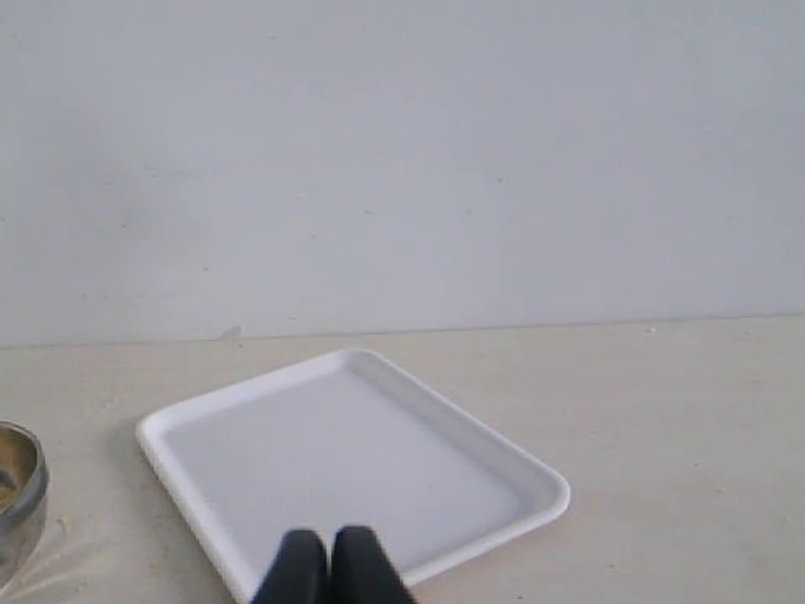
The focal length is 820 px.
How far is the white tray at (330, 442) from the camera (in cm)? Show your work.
Actual size ~ 19.8 cm
Edge pixels: (191, 528), (489, 428)
Size in pixels = sqrt((489 - 191)**2 + (528 - 428)**2) = 314 px
Depth = focal length * actual size / size in pixels = 820 * 19.8 / 314 = 51.7 cm
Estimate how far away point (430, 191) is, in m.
0.635
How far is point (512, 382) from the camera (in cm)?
60.0
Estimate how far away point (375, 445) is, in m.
0.544
